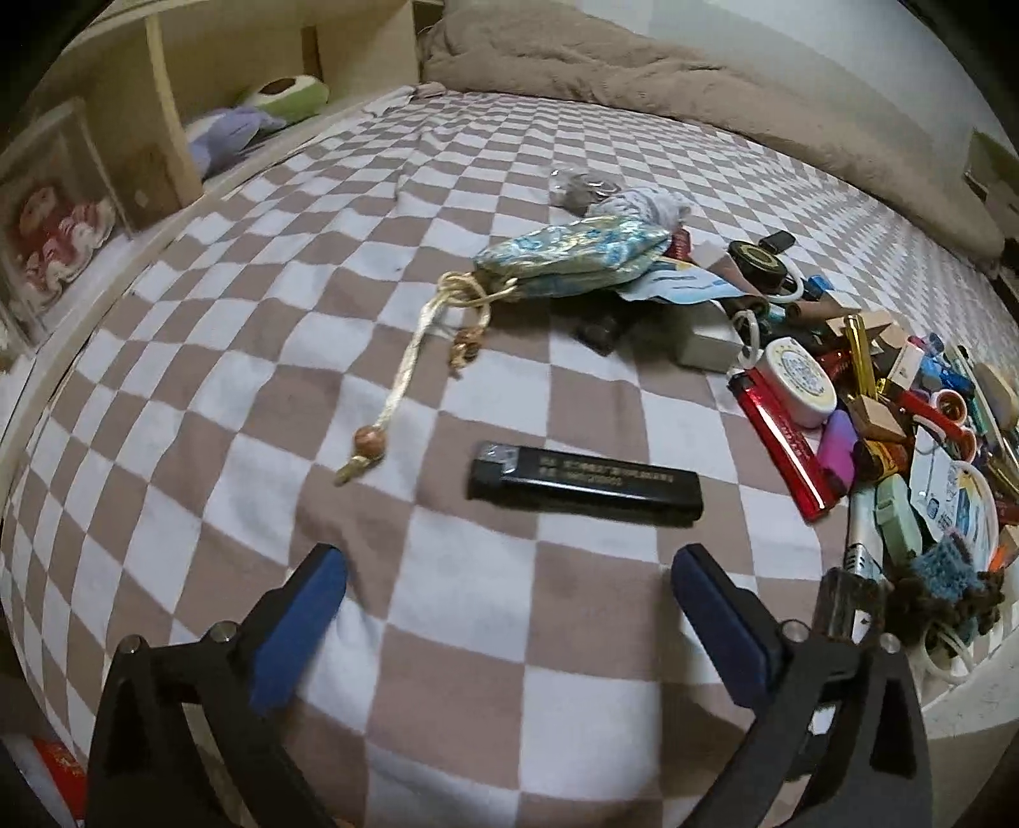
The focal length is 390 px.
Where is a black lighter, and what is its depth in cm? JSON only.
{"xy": [584, 485], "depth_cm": 12.1}
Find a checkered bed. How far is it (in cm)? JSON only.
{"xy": [268, 332], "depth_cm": 16.1}
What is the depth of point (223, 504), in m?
0.11
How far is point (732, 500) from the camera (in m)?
0.13
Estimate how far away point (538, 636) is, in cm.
9.9
